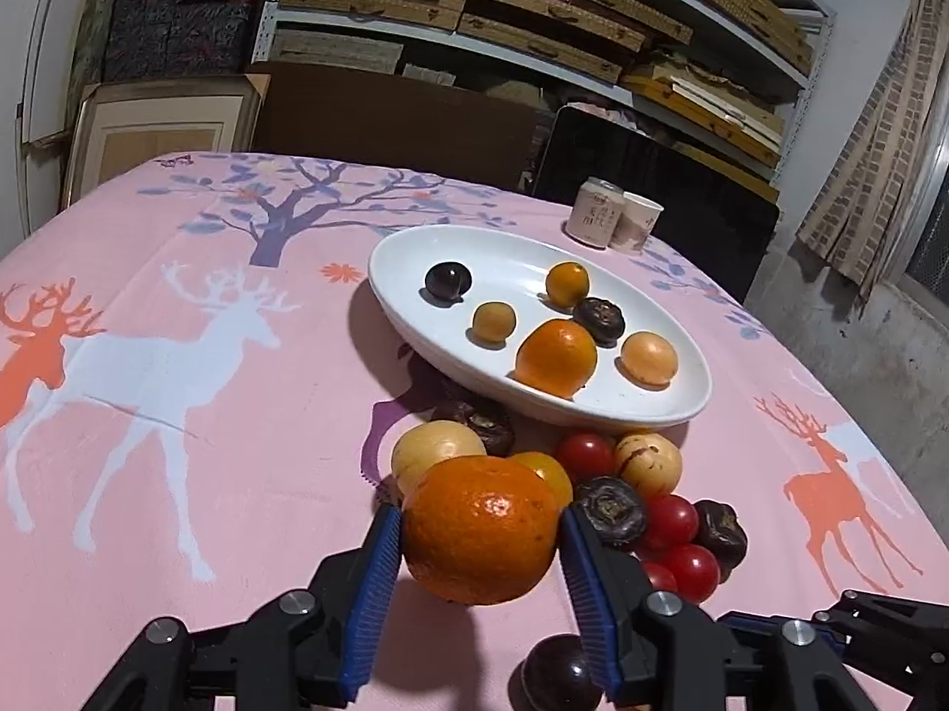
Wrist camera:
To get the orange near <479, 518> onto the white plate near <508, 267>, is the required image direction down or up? Up
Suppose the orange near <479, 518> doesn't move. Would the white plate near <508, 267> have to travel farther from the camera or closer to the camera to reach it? Closer
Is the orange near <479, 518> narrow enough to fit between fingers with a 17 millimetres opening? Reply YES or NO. NO
